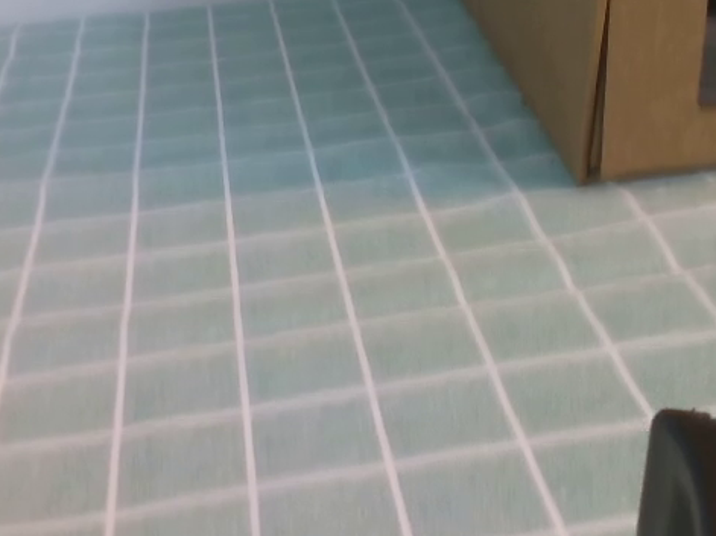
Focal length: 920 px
How far away from the viewer does pixel (418, 3) sit? Report lengths in m. Return JSON.
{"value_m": 0.691}
camera to pixel (420, 198) longer than camera to pixel (414, 104)? Return JSON.
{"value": false}
If I'm looking through this camera, how far away is pixel (563, 425)? Report lengths in m. Return JSON.
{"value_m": 0.324}
